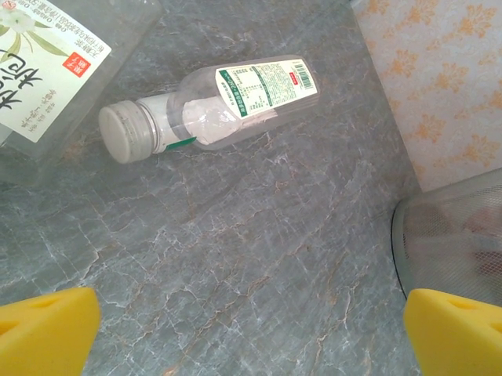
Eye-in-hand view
After turning this image a quarter turn clockwise, is the grey-white cap located at (128, 133) above or below the larger white-labelled bottle located at (47, 70)?

below

Turn the image upside down: which of the grey-white cap located at (128, 133) or the larger white-labelled bottle located at (47, 70) would now appear higher?

the grey-white cap

If the grey-white cap located at (128, 133) started tipping sideways toward the larger white-labelled bottle located at (47, 70), which side of the grey-white cap located at (128, 133), left or right as the camera sees it, would need a brace?

left

